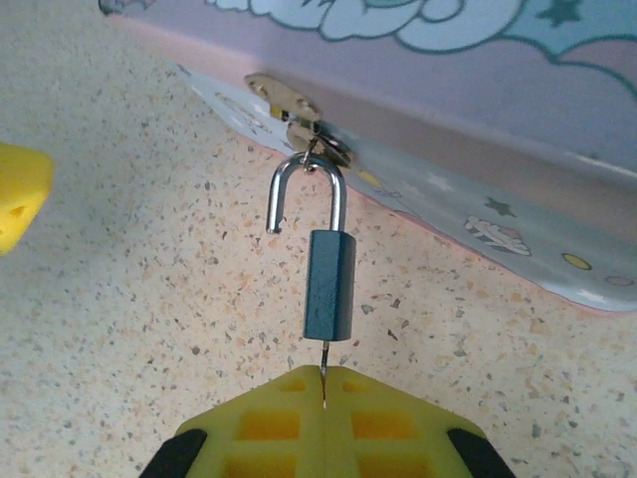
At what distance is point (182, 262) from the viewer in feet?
0.562

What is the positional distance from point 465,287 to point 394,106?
7.5 centimetres

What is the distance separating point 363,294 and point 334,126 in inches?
2.55

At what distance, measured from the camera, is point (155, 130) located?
0.213 m

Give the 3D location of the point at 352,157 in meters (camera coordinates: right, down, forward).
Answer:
(0.008, -0.022, 0.101)

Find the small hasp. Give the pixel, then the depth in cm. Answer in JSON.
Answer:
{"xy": [299, 125], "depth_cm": 9.3}

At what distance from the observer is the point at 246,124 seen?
14.8 centimetres

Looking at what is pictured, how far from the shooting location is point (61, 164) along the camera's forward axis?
242 mm

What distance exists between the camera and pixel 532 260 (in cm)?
9.5

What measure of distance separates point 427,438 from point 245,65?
80mm

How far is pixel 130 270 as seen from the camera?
183 millimetres

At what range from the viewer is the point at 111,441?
0.505 feet

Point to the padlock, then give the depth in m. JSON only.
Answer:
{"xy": [329, 287], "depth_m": 0.086}

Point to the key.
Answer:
(324, 356)

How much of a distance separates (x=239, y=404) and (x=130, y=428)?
0.355 ft

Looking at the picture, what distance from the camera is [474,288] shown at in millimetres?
119

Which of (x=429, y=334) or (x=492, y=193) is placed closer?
(x=492, y=193)

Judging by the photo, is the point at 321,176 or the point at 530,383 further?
the point at 321,176

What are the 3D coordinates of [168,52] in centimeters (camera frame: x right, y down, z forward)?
(-4.2, -5.3, 10.8)

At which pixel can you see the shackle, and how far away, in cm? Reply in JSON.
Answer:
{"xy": [307, 189], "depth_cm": 15.7}

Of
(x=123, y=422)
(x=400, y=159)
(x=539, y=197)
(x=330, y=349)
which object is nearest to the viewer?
(x=539, y=197)

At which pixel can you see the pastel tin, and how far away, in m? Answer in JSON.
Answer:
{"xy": [478, 90], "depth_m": 0.056}
